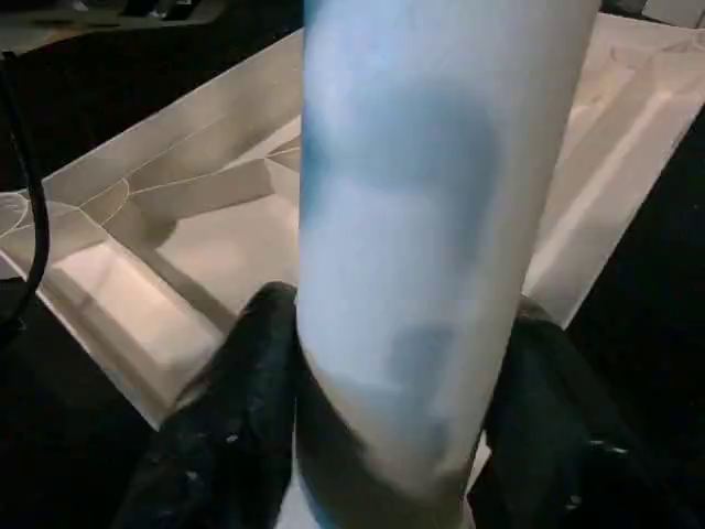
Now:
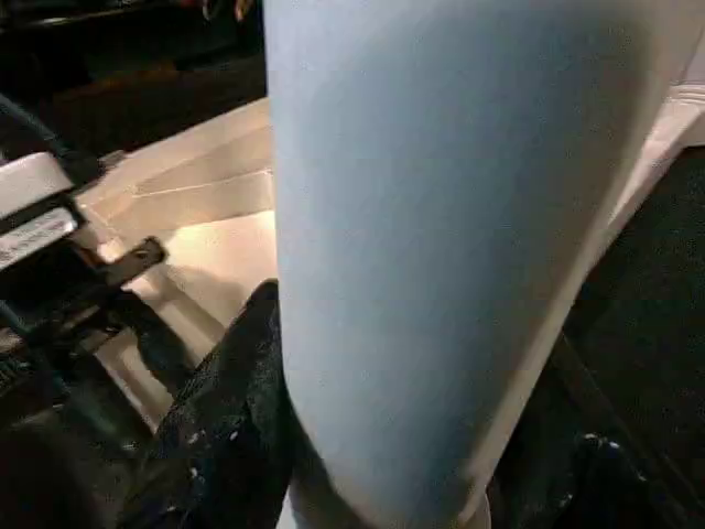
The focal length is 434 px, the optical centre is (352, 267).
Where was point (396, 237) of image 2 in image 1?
out of view
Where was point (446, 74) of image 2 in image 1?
out of view
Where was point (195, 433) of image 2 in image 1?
on the gripper
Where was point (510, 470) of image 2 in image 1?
on the gripper
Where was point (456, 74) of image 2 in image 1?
out of view
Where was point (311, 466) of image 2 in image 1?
on the gripper
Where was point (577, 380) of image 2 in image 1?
on the gripper
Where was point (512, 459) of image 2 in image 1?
on the gripper
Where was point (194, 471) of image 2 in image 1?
on the gripper
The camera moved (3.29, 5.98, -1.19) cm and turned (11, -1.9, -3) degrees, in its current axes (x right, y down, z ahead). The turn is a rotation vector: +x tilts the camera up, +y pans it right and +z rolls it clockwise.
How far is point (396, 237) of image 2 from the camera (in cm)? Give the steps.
Same point in image 1: out of view, so can't triangulate
Depth: about 4.8 cm
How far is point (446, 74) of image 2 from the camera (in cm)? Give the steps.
Same point in image 1: out of view, so can't triangulate
Depth: about 3.9 cm
